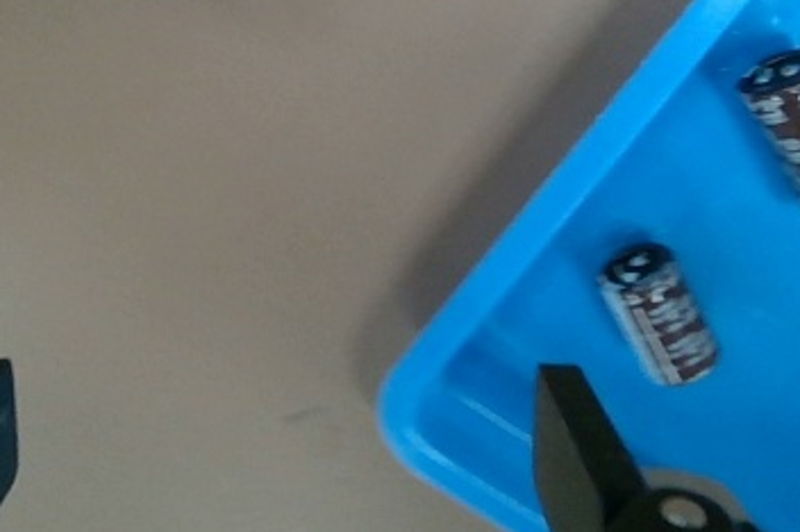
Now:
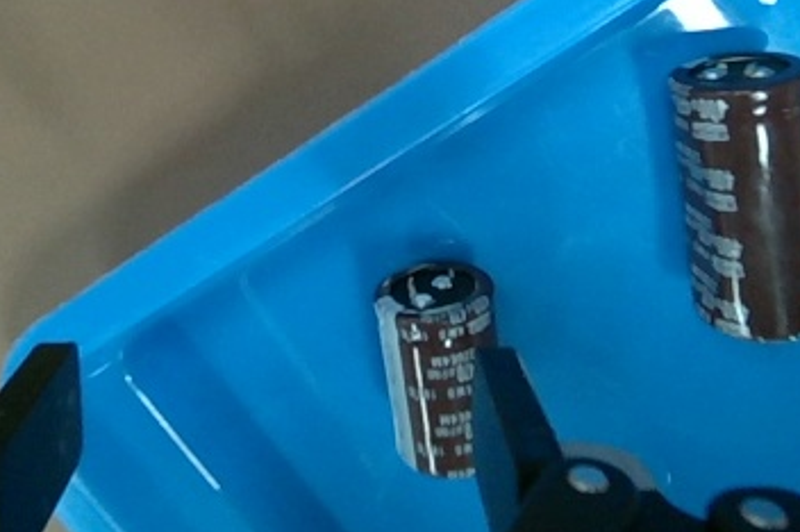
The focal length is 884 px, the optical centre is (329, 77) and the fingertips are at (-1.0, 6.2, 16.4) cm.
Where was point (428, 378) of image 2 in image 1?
[653, 324]
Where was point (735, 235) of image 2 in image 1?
out of view
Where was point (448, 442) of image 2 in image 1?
[680, 360]
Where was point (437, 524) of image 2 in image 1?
[694, 412]
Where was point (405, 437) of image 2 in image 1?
[650, 367]
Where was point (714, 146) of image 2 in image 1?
[781, 126]
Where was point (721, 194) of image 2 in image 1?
[796, 153]
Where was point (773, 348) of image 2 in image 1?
out of view
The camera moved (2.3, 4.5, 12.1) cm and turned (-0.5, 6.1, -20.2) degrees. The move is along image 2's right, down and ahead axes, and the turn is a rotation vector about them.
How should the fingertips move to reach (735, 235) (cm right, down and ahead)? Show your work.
In image 1: out of view, so can't triangulate
Depth ≈ 19.5 cm
Right of the camera = (x − centre x) × depth / focal length = (735 − 329) × 19.5 / 884 = 9.0 cm
Down from the camera = (y − centre y) × depth / focal length = (235 − 77) × 19.5 / 884 = 3.5 cm
Offset = (right, down, depth) − fingertips = (9.0, 3.5, 19.5) − (-1.0, 6.2, 16.4) = (10.0, -2.7, 3.1) cm
Between the fingers? no
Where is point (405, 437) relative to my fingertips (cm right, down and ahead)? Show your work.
In image 1: (650, 367)
Lens distortion: small, but there's too little parallax to triangulate reliably
Depth ≈ 22.1 cm
Right of the camera = (x − centre x) × depth / focal length = (405 − 329) × 22.1 / 884 = 1.9 cm
Down from the camera = (y − centre y) × depth / focal length = (437 − 77) × 22.1 / 884 = 9.0 cm
Offset = (right, down, depth) − fingertips = (1.9, 9.0, 22.1) − (-1.0, 6.2, 16.4) = (2.9, 2.8, 5.7) cm
Between the fingers? no
